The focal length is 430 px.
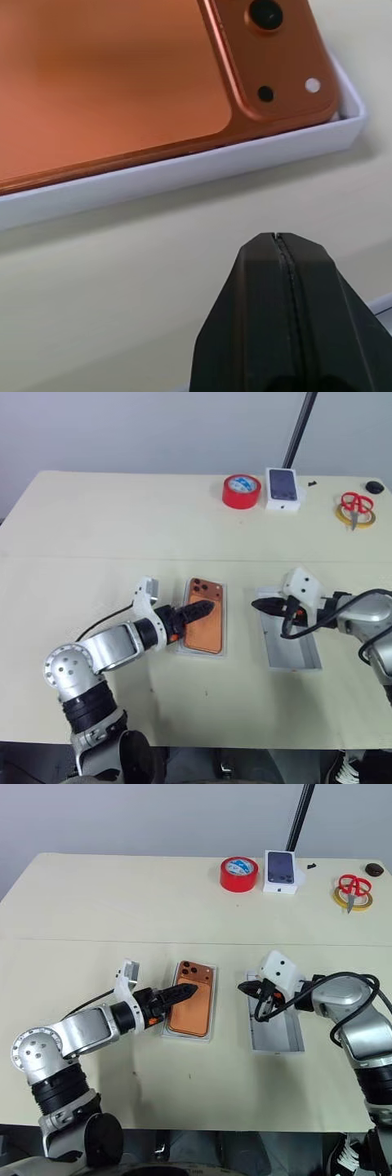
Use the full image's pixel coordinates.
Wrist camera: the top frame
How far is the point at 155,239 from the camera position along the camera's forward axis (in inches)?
7.11

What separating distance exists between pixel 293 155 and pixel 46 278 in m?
0.12

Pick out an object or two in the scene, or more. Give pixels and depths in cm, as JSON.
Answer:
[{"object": "white box", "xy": [148, 176], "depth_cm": 17.8}]

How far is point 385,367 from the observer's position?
0.06 meters

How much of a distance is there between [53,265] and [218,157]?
80 millimetres

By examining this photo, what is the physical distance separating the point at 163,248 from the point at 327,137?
91 mm

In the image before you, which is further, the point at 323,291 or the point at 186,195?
the point at 186,195

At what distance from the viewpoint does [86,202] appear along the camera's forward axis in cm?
18.0

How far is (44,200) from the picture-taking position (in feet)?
0.56

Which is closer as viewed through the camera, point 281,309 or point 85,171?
point 281,309

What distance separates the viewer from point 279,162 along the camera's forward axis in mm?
200

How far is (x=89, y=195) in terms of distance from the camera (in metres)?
0.18

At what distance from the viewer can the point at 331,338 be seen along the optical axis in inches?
2.33

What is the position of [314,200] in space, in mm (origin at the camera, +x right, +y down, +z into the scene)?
(55, 2, 195)

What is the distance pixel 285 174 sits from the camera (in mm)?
201

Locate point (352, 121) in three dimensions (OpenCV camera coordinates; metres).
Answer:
(0.073, -0.035, 0.193)

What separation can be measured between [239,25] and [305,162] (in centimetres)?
7.1
